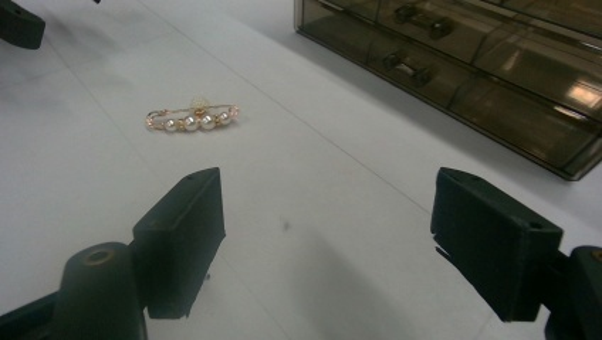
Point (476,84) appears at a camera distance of 19 cm.
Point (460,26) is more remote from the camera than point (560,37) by 3 cm.
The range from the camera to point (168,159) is 18 cm.
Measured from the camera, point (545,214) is 16 cm away.
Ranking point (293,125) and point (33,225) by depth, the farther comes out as point (293,125).
